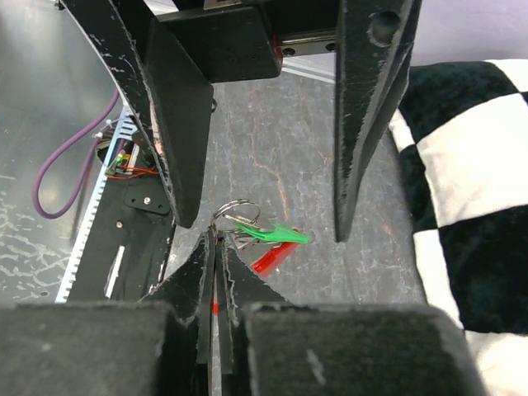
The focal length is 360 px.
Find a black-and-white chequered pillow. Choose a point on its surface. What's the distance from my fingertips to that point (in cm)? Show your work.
Where the fingertips would meet: at (216, 239), depth ≈ 15.0 cm
Black-and-white chequered pillow: at (480, 125), depth ≈ 48.2 cm
Ahead = object depth - fingertip depth = 48.2 - 15.0 = 33.2 cm
Right of the fingertips ≈ 35.7 cm
Down from the fingertips ≈ -11.7 cm
Distance = sqrt(ahead^2 + right^2 + down^2) = sqrt(33.2^2 + 35.7^2 + (-11.7)^2) = 50.1 cm
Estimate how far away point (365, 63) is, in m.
0.105
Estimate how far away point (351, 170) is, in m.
0.125
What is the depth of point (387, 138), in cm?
63.8
